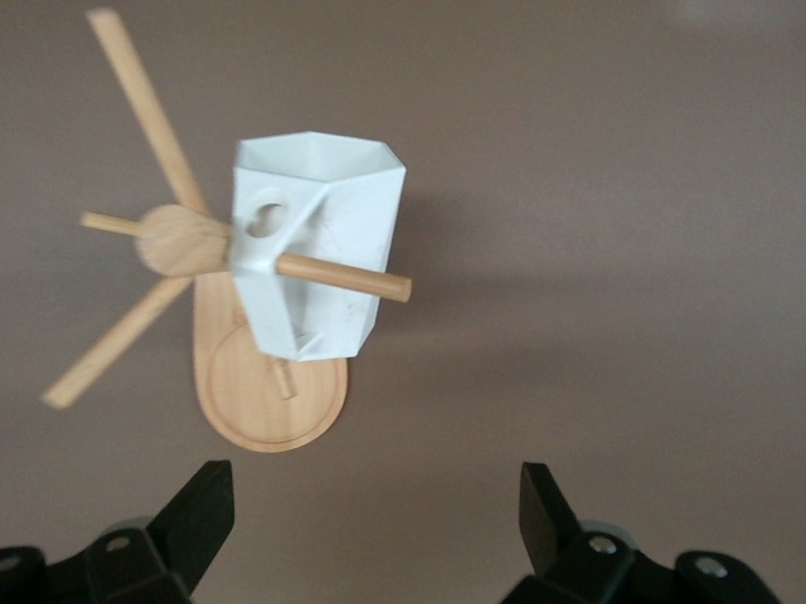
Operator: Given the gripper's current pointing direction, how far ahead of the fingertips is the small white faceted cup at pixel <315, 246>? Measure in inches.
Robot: approximately 2.3 inches
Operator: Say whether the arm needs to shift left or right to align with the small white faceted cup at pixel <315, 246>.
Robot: left
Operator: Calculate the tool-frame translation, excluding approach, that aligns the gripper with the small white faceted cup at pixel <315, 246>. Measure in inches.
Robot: 1.2 inches to the left / 3.3 inches up
